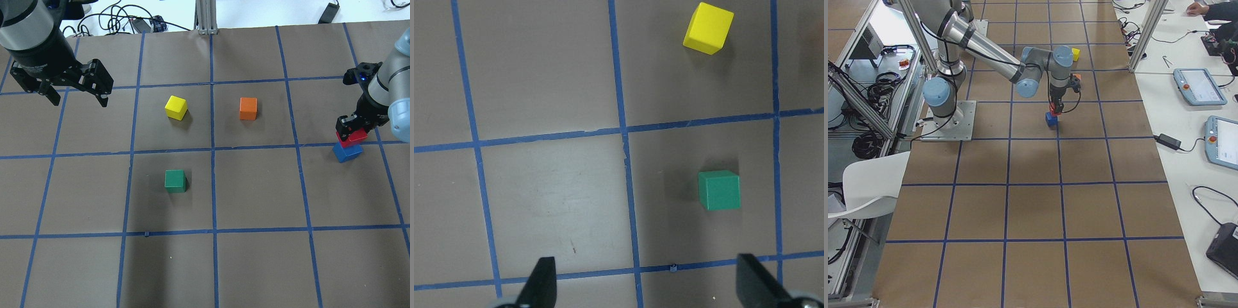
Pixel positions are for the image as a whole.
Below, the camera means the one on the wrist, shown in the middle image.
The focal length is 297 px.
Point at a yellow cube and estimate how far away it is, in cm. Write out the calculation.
Pixel: (708, 28)
Endpoints: (689, 23), (727, 35)
Size in pixels = √((727 − 689)² + (35 − 23)²) = 40 px
True size ≈ 5.5 cm
Depth = focal length × true size ÷ size in pixels = 297 × 5.5 ÷ 40 = 40.8 cm
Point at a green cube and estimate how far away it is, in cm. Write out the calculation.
Pixel: (719, 190)
Endpoints: (698, 191), (739, 189)
Size in pixels = √((739 − 698)² + (191 − 189)²) = 41 px
True size ≈ 6.1 cm
Depth = focal length × true size ÷ size in pixels = 297 × 6.1 ÷ 41 = 44.2 cm
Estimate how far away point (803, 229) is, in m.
0.491
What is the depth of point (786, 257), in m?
0.498
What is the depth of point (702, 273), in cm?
50.3
